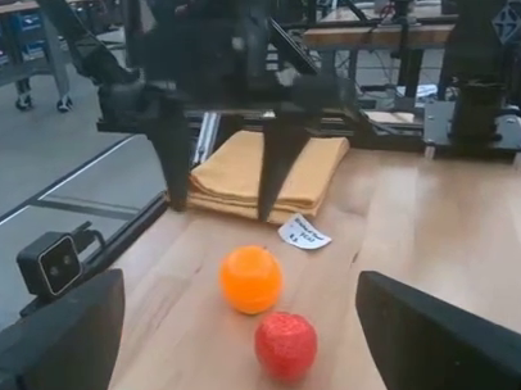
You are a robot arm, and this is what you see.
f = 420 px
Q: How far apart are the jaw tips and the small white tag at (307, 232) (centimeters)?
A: That's about 35 cm.
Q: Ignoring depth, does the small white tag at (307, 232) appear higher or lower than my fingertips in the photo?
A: In the photo, the small white tag at (307, 232) appears higher than the fingertips.
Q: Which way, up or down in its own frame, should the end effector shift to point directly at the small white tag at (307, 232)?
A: It's down.
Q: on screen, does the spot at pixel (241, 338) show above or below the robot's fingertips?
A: The spot at pixel (241, 338) appears below the robot's fingertips in the photo.
